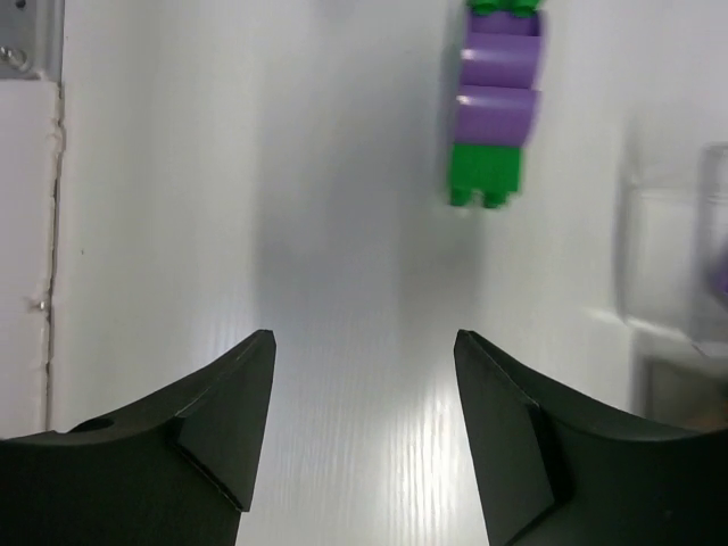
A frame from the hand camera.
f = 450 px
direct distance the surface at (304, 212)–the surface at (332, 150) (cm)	4
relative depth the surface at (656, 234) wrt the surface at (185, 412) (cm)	15
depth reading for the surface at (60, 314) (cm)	25
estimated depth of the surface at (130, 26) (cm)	25
